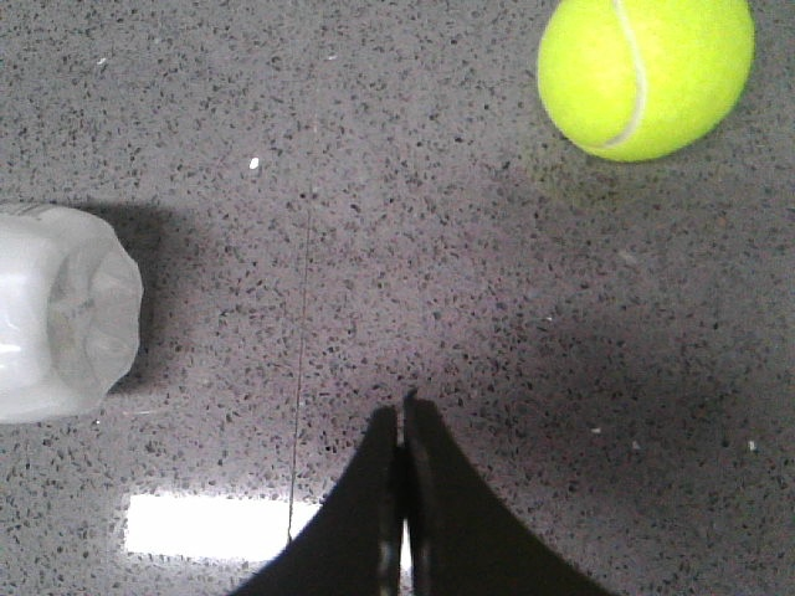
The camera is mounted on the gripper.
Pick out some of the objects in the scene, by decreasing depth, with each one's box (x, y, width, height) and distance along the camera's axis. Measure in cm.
- white plastic bottle: [0, 204, 143, 219]; 19.1 cm
- yellow tennis ball: [538, 0, 216, 161]; 18.7 cm

